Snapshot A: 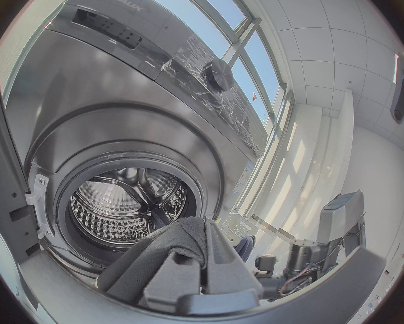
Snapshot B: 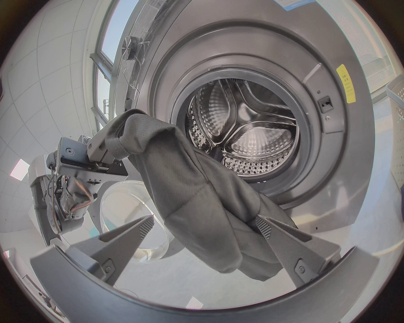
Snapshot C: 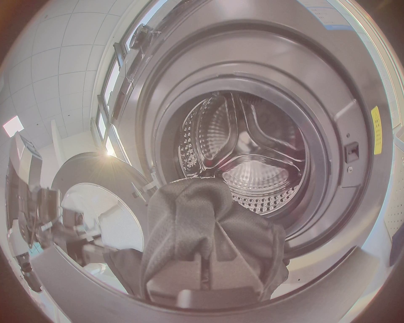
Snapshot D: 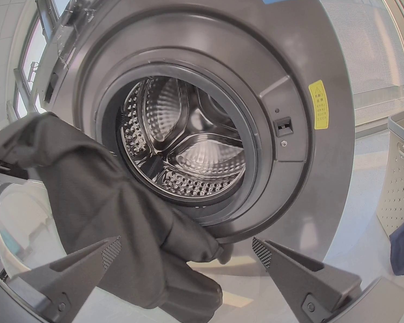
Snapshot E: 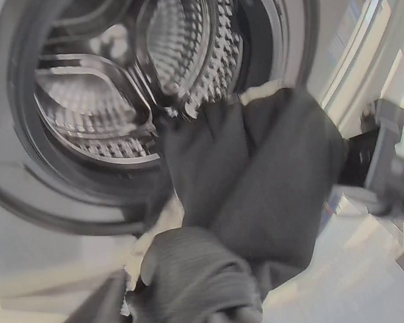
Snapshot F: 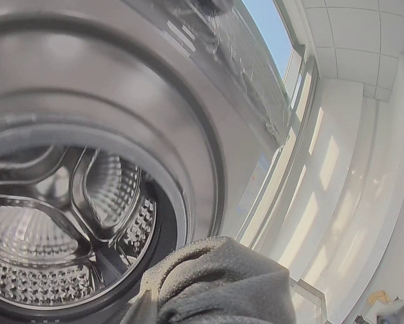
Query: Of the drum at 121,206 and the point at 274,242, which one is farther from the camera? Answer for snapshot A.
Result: the point at 274,242
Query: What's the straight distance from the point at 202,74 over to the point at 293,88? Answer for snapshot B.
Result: 0.5 ft
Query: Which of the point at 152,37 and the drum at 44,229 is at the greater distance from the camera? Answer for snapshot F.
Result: the drum at 44,229
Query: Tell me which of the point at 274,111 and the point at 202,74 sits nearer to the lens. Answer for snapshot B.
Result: the point at 202,74
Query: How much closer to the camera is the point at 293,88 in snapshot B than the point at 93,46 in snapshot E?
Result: 0.9 ft
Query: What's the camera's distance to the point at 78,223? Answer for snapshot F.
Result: 1.2 ft
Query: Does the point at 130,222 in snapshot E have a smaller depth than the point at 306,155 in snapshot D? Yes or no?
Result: no
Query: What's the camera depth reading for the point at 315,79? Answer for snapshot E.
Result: 1.2 ft
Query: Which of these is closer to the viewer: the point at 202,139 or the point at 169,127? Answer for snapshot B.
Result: the point at 169,127
